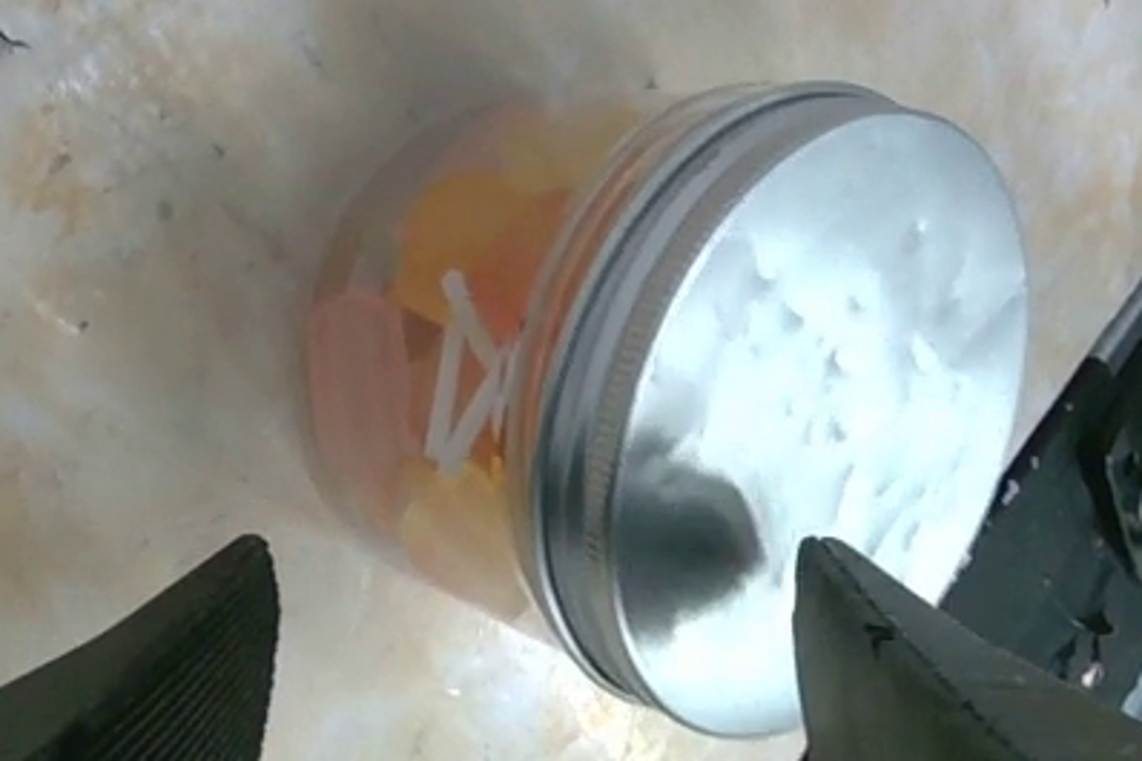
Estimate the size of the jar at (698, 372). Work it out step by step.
Physical size ≈ 9.9 cm
Edge pixels: (344, 220), (985, 495)
Size in the image = √((985 − 344)² + (495 − 220)²) = 697 px
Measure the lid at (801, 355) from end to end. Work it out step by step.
Physical size ≈ 7.5 cm
Edge pixels: (661, 707), (900, 110)
Size in the image = √((900 − 661)² + (707 − 110)²) = 643 px
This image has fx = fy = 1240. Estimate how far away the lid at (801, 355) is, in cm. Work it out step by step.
Depth = focal length × physical size ÷ size in the image = 1240 × 7.5 ÷ 643 = 14.5 cm
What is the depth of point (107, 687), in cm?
9.6
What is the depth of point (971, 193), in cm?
15.6
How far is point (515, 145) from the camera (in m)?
0.170
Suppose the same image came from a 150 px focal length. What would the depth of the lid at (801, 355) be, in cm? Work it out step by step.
Depth = focal length × physical size ÷ size in the image = 150 × 7.5 ÷ 643 = 1.7 cm
